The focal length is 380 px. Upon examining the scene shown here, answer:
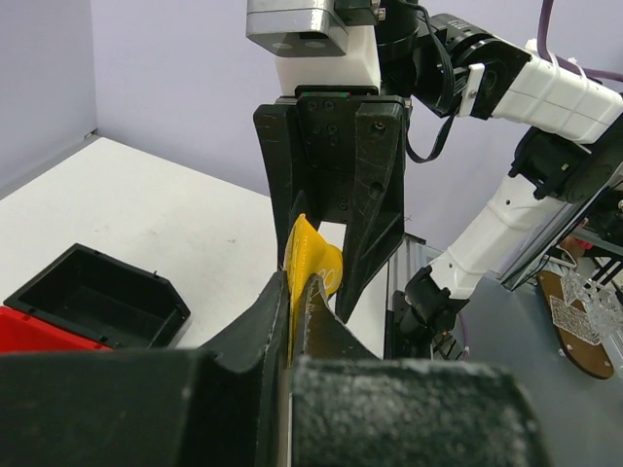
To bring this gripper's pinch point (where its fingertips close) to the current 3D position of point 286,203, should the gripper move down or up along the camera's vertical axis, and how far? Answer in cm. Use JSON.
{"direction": "up", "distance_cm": 3.8}

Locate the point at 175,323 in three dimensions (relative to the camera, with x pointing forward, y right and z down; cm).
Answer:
(52.8, -18.5, 11.8)

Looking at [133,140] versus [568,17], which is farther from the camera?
[133,140]

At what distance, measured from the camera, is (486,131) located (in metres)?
0.75

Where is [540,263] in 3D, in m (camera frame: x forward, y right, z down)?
(0.827, 0.504, 0.055)

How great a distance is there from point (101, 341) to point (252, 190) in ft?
1.83

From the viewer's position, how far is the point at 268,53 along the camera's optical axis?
0.75 metres

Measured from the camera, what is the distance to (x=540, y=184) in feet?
1.52

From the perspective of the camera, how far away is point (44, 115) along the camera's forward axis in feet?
2.40

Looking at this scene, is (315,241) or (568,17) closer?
(315,241)

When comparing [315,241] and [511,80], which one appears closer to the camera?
[315,241]

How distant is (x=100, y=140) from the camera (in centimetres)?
85.1

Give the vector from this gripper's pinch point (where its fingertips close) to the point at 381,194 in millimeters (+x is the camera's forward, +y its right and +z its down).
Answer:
(60, 44, -41)

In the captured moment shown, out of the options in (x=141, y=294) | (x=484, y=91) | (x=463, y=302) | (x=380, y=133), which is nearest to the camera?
(x=380, y=133)

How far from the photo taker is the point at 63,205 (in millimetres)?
675

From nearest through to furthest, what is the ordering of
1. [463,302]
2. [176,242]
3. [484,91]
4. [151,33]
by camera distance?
[484,91] → [463,302] → [176,242] → [151,33]

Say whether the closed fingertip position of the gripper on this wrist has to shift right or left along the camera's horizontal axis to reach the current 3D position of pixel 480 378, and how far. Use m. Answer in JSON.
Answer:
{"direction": "right", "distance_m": 0.019}

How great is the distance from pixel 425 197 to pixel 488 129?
0.626ft

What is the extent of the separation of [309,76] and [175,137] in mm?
760

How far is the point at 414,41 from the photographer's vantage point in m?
0.26

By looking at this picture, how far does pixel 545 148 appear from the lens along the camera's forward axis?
45.1cm

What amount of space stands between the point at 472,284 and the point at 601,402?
15.70 inches

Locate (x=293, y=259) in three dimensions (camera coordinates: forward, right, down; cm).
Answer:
(13.9, -0.6, 0.8)

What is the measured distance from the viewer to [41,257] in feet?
1.91

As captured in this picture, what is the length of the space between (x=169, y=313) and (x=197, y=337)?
0.173 feet

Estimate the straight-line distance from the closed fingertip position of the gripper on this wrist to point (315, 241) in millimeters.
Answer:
18

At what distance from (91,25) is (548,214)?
0.90 m
